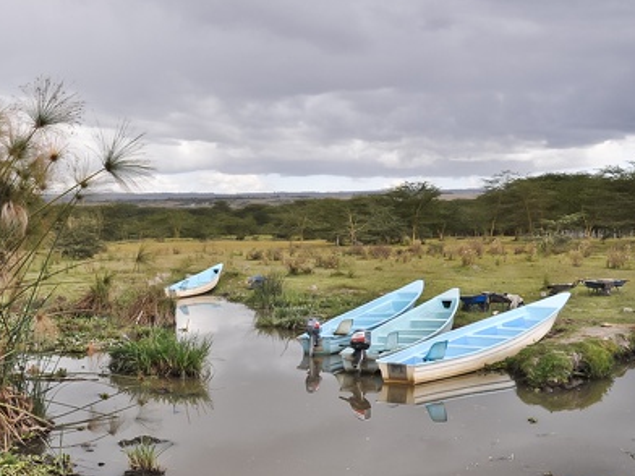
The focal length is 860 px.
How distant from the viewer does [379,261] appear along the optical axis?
99.6 feet

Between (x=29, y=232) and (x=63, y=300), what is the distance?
332 inches

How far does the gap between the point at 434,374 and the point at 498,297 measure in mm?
6058

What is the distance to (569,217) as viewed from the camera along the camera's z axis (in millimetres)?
36176

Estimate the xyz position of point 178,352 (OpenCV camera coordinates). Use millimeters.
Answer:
(-1815, 1497, 11064)

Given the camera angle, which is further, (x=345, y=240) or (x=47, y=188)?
(x=345, y=240)

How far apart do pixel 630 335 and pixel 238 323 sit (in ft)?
24.2

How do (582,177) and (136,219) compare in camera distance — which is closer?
(136,219)

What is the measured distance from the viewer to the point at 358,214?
140ft

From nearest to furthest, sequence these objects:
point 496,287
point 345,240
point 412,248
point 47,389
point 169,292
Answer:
point 47,389
point 169,292
point 496,287
point 412,248
point 345,240

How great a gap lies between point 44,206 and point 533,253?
23740mm

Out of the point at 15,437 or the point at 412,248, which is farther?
the point at 412,248

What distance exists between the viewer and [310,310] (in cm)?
1785

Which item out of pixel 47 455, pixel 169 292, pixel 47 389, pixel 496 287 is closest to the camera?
pixel 47 455

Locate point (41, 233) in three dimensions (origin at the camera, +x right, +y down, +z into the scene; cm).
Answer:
(-252, -4, 759)

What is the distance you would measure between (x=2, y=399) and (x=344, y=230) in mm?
32799

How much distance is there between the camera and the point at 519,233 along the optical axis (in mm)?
40564

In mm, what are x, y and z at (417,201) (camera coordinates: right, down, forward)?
(4946, -1814, 44570)

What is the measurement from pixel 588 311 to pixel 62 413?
36.0 feet

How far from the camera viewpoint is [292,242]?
38.8 meters

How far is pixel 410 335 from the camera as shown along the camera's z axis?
548 inches

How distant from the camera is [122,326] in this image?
1409 centimetres

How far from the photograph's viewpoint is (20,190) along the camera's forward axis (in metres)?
7.29
